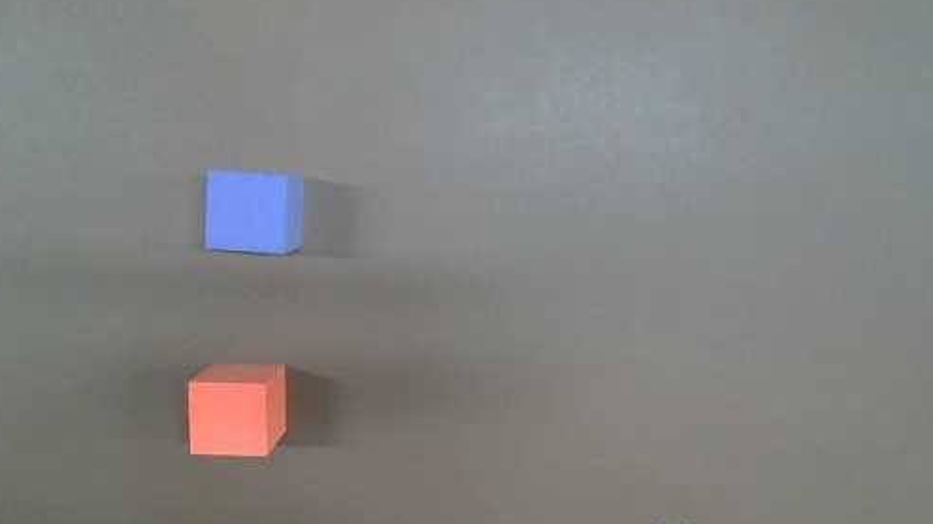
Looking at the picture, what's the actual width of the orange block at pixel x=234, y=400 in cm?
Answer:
About 7.5 cm.
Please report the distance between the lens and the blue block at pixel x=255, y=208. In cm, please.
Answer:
About 55.3 cm.
